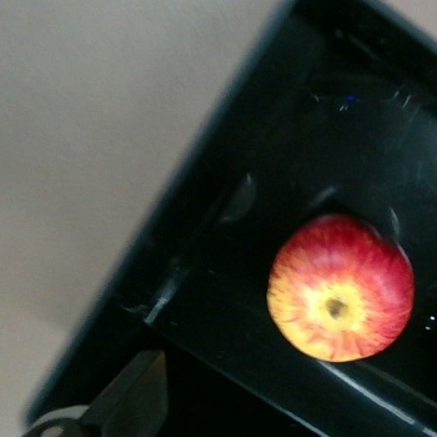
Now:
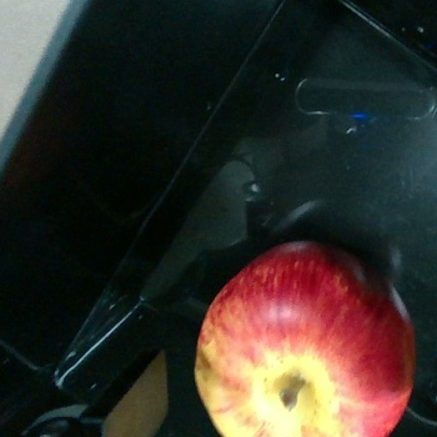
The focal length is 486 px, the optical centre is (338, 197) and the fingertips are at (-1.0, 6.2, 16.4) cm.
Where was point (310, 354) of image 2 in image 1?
[349, 282]
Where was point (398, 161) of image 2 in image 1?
[401, 158]
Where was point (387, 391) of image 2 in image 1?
[397, 306]
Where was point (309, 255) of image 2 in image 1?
[345, 221]
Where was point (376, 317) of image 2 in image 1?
[390, 260]
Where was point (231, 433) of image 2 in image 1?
[295, 336]
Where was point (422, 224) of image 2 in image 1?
[417, 202]
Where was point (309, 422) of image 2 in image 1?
[347, 327]
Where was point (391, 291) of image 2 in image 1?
[397, 245]
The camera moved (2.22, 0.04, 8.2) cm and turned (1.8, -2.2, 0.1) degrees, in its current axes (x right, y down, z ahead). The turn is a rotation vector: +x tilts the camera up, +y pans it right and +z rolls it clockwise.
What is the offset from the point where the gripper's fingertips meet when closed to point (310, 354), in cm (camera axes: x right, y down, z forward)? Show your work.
Same point in image 1: (349, 282)
Lens distortion: small
Corrected for the turn = (349, 282) rotated by (-1.8, 2.2, -0.1) degrees = (368, 298)
Parallax in x = 368 - 310 = 58 px
Pixels from centre = 368 - 338 = 30 px
Depth = (focal length * move right - pixels from centre * move ahead) / parallax = (486 * 2.22 - 30 * 8.2) / 58 = (1078.92 - 246) / 58 = 832.92 / 58 = 14.4 cm
Right of the camera = (x - centre x) * depth / focal length = (310 - 338) * 14.4 / 486 = -0.8 cm
Down from the camera = (y - centre y) * depth / focal length = (354 - 197) * 14.4 / 486 = 4.7 cm
Offset = (right, down, depth) - fingertips = (-0.8, 4.7, 14.4) - (-1.0, 6.2, 16.4) = (0.2, -1.5, -2.0) cm
Between the fingers? maybe
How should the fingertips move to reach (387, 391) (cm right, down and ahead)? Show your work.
Same point in image 1: (397, 306)
Lens distortion: small
Corrected for the turn = (397, 306) rotated by (-1.8, 2.2, -0.1) degrees = (417, 323)
Parallax in y = 323 - 391 = -68 px
Pixels from centre = 323 - 197 = 126 px
Depth = (focal length * move down - pixels from centre * move ahead) / parallax = (486 * 0.04 - 126 * 8.2) / (-68) = (19.44 - 1033.2) / (-68) = -1013.76 / (-68) = 14.9 cm
Right of the camera = (x - centre x) * depth / focal length = (387 - 338) * 14.9 / 486 = 1.5 cm
Down from the camera = (y - centre y) * depth / focal length = (391 - 197) * 14.9 / 486 = 5.9 cm
Offset = (right, down, depth) - fingertips = (1.5, 5.9, 14.9) - (-1.0, 6.2, 16.4) = (2.5, -0.3, -1.5) cm
Between the fingers? maybe
